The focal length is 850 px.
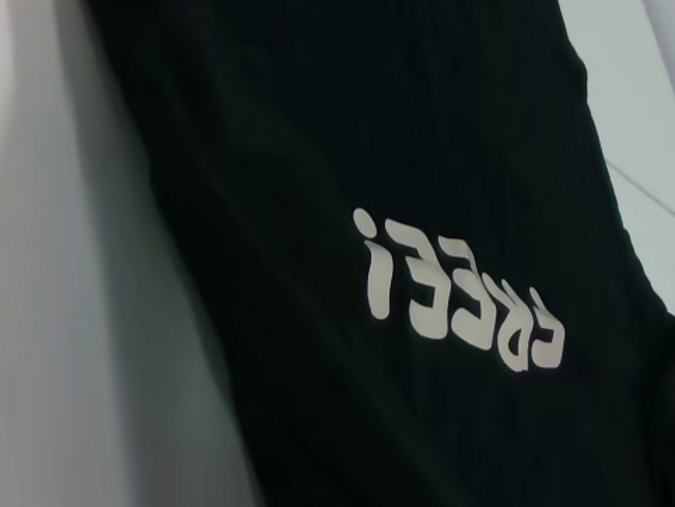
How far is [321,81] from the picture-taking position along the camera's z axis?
352mm

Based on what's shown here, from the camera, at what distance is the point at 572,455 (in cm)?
41.3

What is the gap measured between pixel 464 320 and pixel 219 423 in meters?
0.15

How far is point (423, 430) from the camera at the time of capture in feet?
1.05

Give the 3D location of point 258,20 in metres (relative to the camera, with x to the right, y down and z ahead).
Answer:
(-0.030, -0.090, 0.328)

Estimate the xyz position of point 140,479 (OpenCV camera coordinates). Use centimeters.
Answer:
(-5.0, 5.7, 21.6)

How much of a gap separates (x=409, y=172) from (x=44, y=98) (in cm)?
19.0

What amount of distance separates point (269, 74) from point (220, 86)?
47 mm

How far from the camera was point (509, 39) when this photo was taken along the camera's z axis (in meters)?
0.56

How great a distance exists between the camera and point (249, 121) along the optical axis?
11.24 inches

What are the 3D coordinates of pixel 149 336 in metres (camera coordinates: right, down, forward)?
(-0.052, 0.023, 0.235)

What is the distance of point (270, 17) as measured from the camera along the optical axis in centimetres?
33.7

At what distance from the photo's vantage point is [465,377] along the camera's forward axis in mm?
357

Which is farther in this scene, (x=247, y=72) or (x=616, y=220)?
(x=616, y=220)

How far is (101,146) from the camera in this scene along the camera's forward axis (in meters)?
0.25

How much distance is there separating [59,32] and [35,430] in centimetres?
11.8

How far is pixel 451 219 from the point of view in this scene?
40.2 cm

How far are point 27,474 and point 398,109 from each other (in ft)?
0.85

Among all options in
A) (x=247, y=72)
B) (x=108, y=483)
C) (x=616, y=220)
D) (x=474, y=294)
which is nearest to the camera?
(x=108, y=483)

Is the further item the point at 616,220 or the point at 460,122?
the point at 616,220

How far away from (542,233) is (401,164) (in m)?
0.14

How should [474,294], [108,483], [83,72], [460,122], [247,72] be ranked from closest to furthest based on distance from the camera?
[108,483]
[83,72]
[247,72]
[474,294]
[460,122]

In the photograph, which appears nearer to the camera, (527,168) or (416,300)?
(416,300)
